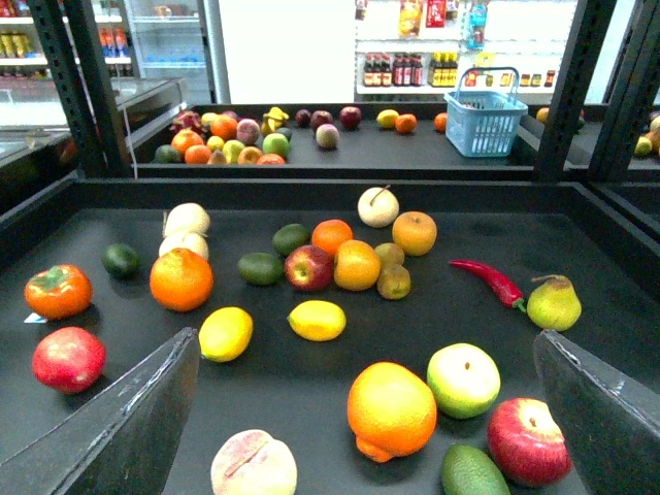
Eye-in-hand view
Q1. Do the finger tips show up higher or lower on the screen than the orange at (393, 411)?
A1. In the 2D image, the finger tips appear higher than the orange at (393, 411).

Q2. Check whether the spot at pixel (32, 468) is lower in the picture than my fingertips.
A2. Yes.

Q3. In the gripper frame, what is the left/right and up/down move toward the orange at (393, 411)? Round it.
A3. 0.06m to the right and 0.29m down, roughly.

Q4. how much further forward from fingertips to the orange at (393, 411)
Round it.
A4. Something like 0.22m.

